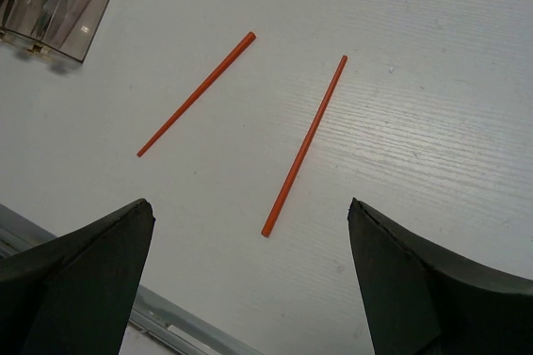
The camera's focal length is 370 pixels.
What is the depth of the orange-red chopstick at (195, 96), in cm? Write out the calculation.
True span ≈ 18.7 cm
Opposite edges: (140, 156), (254, 33)
Apparent span = √((254 − 140)² + (156 − 33)²) = 168 px
Depth = focal length × true span ÷ apparent span = 370 × 18.7 ÷ 168 = 41.2 cm
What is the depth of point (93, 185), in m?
0.44
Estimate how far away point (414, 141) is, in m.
0.32
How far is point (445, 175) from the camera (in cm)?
30.4
